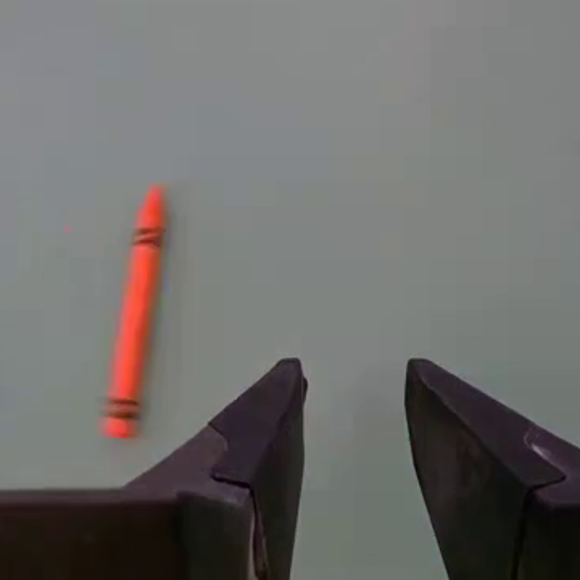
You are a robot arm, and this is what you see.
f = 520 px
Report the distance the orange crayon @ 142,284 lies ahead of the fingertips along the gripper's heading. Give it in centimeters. 7.9 cm.
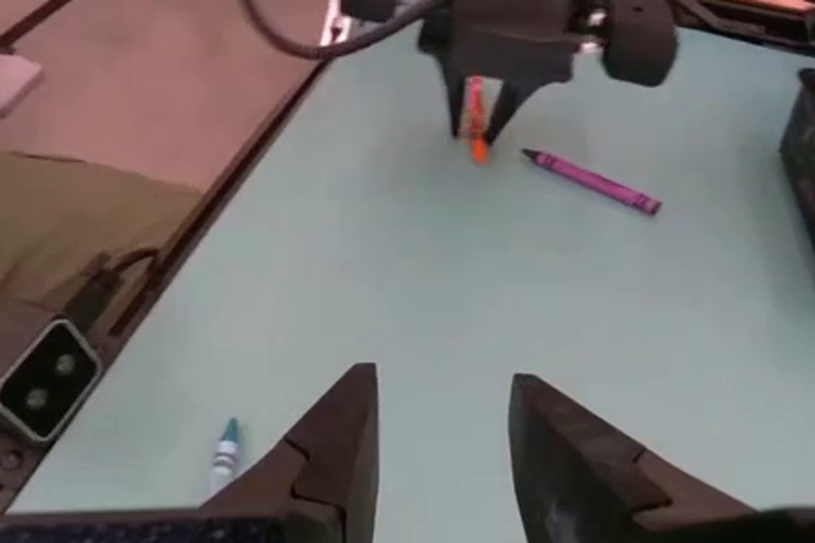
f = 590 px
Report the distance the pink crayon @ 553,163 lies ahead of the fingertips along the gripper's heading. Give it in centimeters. 28.4 cm.
